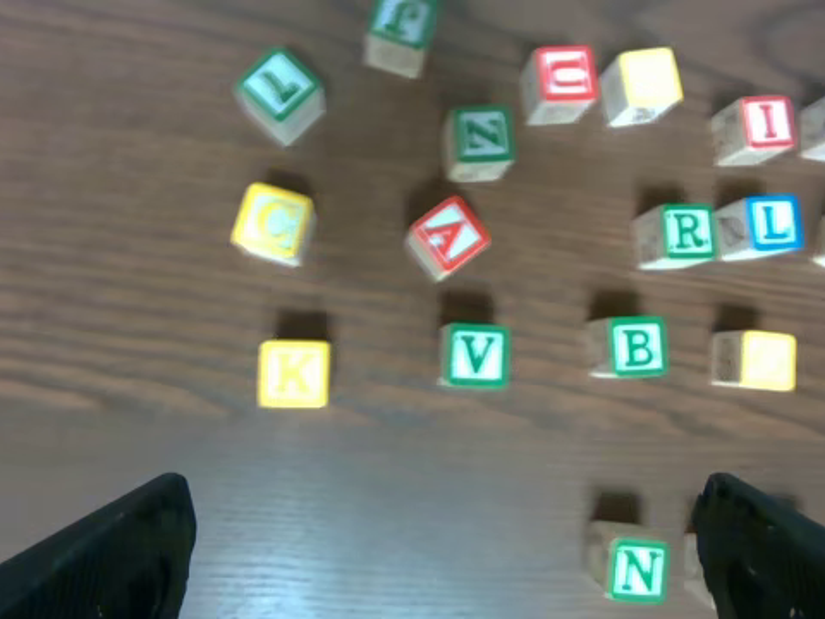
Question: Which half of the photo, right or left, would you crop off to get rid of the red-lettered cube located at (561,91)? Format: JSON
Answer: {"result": "right"}

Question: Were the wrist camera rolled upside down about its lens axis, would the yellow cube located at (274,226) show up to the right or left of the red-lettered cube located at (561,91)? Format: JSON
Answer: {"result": "right"}

